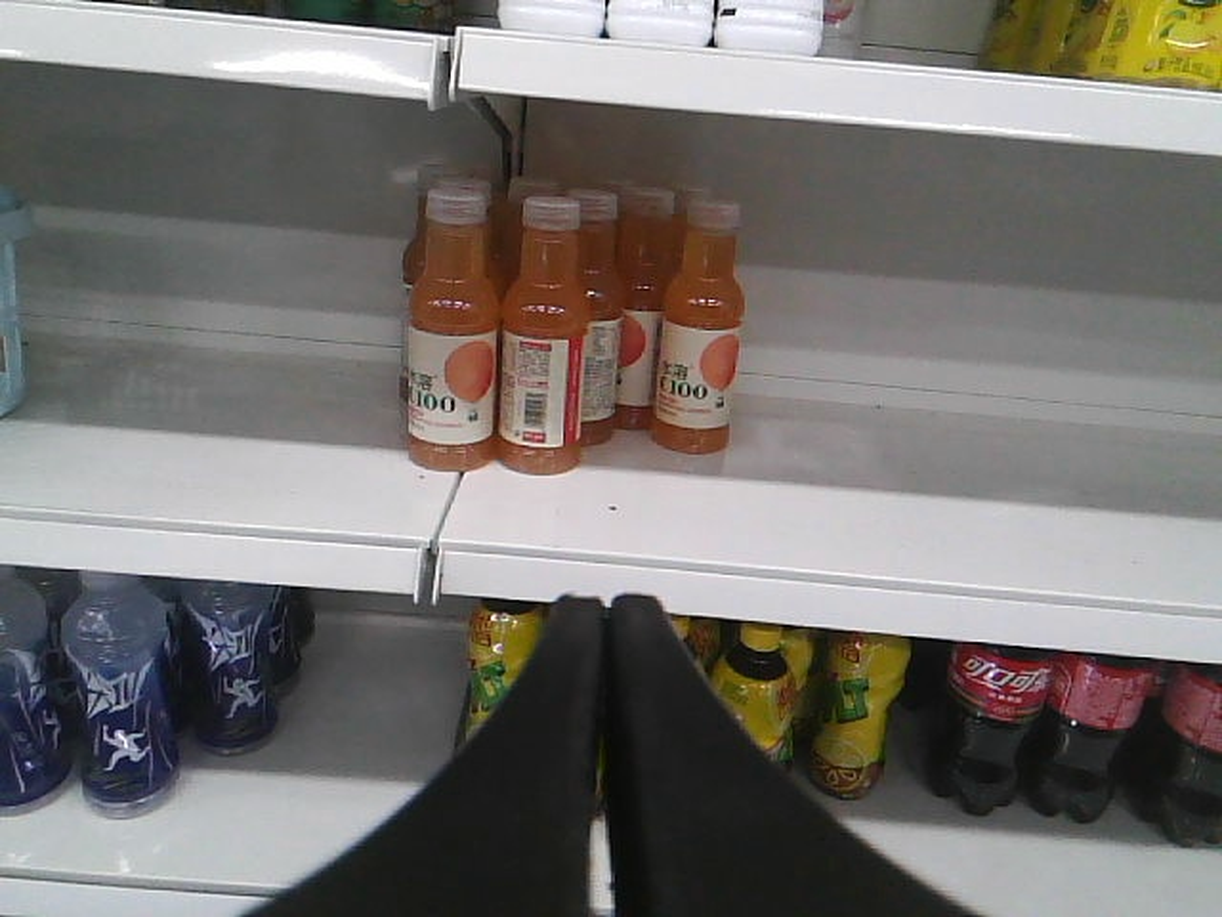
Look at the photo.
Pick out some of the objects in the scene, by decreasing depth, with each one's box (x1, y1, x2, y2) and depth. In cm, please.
- dark cola bottle: [1159, 665, 1222, 846], 79.1 cm
- yellow package: [810, 632, 911, 799], 78.2 cm
- dark cola bottle: [930, 644, 1050, 816], 78.1 cm
- dark cola bottle: [1025, 653, 1153, 823], 78.0 cm
- orange juice bottle: [617, 187, 674, 430], 75.9 cm
- orange juice bottle: [651, 201, 745, 455], 72.4 cm
- orange juice bottle: [569, 189, 626, 445], 71.1 cm
- yellow bottle: [712, 623, 796, 762], 70.6 cm
- orange juice bottle: [495, 176, 559, 283], 67.7 cm
- orange juice bottle: [435, 176, 508, 300], 67.6 cm
- orange juice bottle: [498, 197, 590, 474], 65.9 cm
- orange juice bottle: [407, 187, 498, 472], 65.1 cm
- yellow package: [1088, 0, 1222, 90], 55.4 cm

